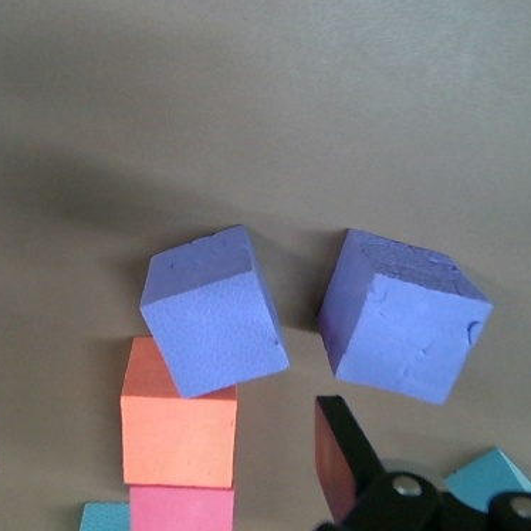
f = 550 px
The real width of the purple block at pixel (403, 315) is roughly 7.7 centimetres.
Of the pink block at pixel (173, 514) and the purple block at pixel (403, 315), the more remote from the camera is the pink block.
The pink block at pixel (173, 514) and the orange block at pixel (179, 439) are 5.3 centimetres apart.
